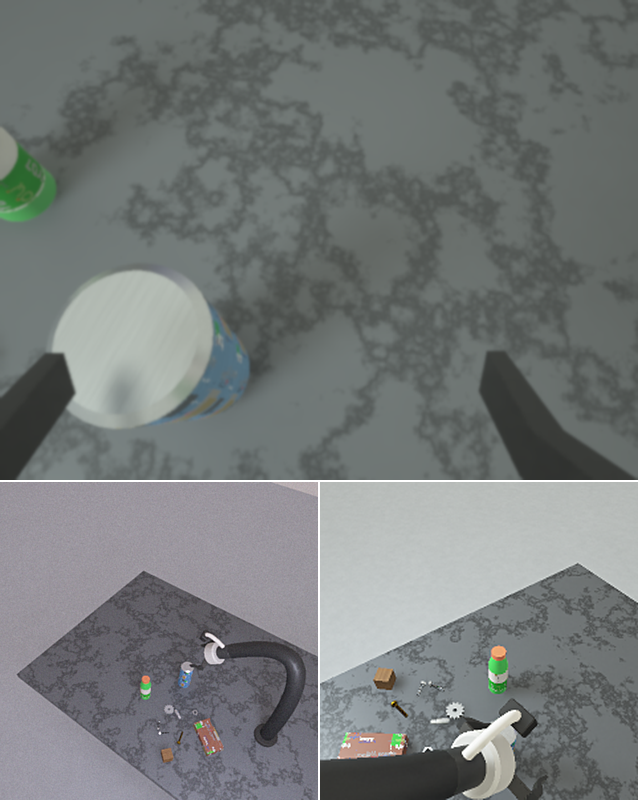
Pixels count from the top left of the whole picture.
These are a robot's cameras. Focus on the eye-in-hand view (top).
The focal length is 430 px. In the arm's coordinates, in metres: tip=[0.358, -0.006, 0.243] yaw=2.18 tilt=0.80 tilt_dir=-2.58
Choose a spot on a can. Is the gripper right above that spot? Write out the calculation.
Can: pixel (147, 350)
Going straight down, the gripper lands at: (286, 392)
Offset right in the image ≈ -0.042 m
Offset up in the image ≈ 0.008 m
Image right, in the arm's axes = (cos(yaw), sin(yaw)) = (cos(2.18), sin(2.18)) = (-0.572, 0.820)
Image up, in the arm's axes = (-sin(yaw), cos(yaw)) = (-0.820, -0.572)
Move = offset right · image right + offset up · image up = -0.042 · (-0.572, 0.820) + 0.008 · (-0.820, -0.572) = (0.017, -0.039) m
New position = tip + move = (0.358, -0.006) + (0.017, -0.039) = (0.375, -0.045) m
Distance to move = √(0.017² + (-0.039)²) = 0.043 m
Lined up (within 0.02 m)? 0.043 ≥ 0.02, so no
